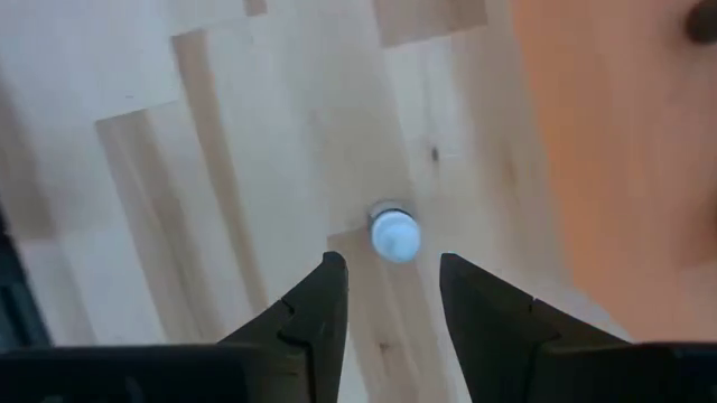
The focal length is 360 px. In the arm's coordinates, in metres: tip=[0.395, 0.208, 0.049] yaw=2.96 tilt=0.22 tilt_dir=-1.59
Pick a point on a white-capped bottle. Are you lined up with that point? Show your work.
White-capped bottle: at (394, 236)
Going straight down, the gripper lands at: (391, 246)
Gap right in the picture ≈ 0.000 m
Gap up in the picture ≈ 0.003 m
Picture right, in the arm's axes = (cos(yaw), sin(yaw)) = (cos(2.96), sin(2.96)) = (-0.984, 0.181)
Picture up, in the arm's axes = (-sin(yaw), cos(yaw)) = (-0.181, -0.984)
Move = gap right × picture right + gap up × picture up = 0.000 × (-0.984, 0.181) + 0.003 × (-0.181, -0.984) = (-0.001, -0.003) m
Target = tip + move = (0.395, 0.208) + (-0.001, -0.003) = (0.394, 0.205) m
Distance to move = √((-0.001)² + (-0.003)²) = 0.003 m
Lined up (within 0.02 m)? 0.003 < 0.02, so yes
